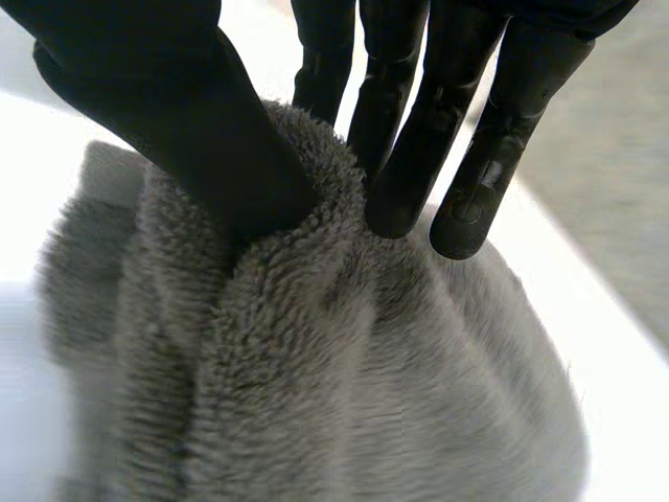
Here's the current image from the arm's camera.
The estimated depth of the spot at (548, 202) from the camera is 75.4 centimetres.
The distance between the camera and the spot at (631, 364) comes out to 48.1 centimetres.
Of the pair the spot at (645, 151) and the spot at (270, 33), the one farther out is the spot at (645, 151).
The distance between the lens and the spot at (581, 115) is 73.2 centimetres.
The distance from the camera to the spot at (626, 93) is 67.9 centimetres.
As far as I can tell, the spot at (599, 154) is 69.8 centimetres from the camera.
